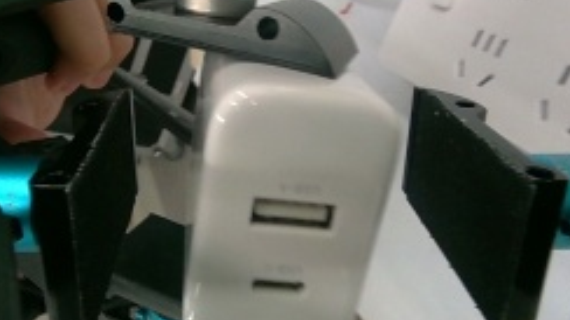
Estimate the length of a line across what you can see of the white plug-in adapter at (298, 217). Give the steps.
Physical size ≈ 2.2 cm
Opposite edges: (194, 203), (375, 228)
Size in pixels = sqrt((375 - 194)^2 + (228 - 203)^2) = 183 px
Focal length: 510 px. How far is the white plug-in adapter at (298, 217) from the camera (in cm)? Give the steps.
Distance = focal length * physical size / size in pixels = 510 * 2.2 / 183 = 6.1 cm
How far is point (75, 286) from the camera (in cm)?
7.7
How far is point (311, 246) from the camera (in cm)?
6.3
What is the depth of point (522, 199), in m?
0.074
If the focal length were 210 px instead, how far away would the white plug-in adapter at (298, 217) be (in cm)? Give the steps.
Distance = focal length * physical size / size in pixels = 210 * 2.2 / 183 = 2.5 cm
